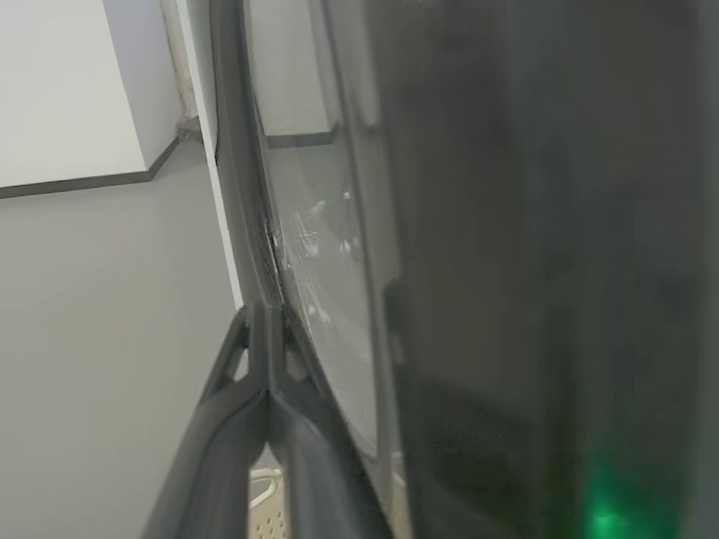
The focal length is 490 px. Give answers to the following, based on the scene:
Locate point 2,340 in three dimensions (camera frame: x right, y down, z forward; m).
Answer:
(-0.684, 0.144, 0.834)

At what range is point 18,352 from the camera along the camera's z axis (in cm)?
80.5

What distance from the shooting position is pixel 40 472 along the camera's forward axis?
1.960 feet

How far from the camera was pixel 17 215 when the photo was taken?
136.7cm

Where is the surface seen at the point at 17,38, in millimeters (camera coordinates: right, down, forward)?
(-1057, -727, 1296)

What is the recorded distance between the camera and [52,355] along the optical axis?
80.2cm

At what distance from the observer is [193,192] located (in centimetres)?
145.4

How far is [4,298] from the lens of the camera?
0.957 m

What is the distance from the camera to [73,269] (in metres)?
1.064

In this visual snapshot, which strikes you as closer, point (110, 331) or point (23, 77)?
point (110, 331)

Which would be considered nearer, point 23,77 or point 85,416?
point 85,416

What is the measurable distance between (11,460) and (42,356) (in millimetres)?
234

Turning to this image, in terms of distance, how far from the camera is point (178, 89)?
5.814ft

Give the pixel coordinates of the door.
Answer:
[510,230]

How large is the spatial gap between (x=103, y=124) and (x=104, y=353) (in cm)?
96.8

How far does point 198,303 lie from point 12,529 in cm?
49.3

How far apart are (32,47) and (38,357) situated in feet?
3.604
